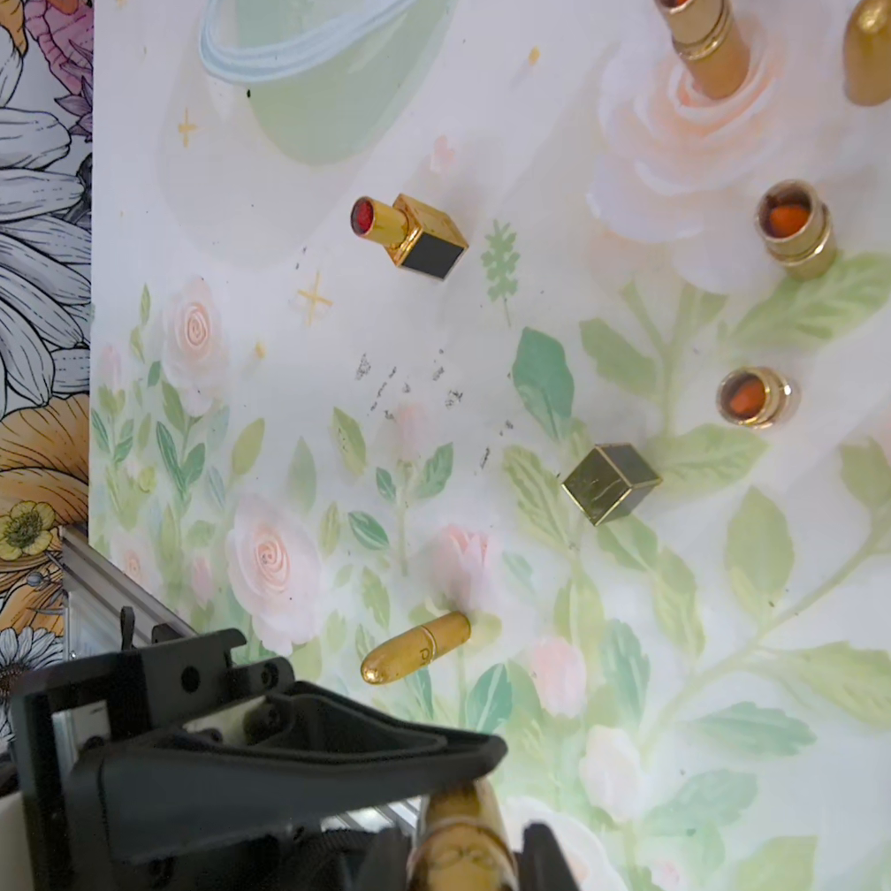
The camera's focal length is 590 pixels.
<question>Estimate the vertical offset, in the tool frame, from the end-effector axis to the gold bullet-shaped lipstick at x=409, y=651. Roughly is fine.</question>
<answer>10cm down.</answer>
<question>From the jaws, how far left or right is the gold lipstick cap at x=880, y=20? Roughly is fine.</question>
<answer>12cm right.</answer>
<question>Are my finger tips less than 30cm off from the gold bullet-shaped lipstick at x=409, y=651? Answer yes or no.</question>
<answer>Yes.</answer>
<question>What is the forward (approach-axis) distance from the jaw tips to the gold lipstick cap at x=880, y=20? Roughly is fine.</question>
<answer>15cm.</answer>
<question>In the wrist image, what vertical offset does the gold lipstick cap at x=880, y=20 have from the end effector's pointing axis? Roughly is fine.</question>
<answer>13cm up.</answer>
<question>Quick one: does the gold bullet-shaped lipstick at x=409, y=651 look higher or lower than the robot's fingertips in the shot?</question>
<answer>Higher.</answer>
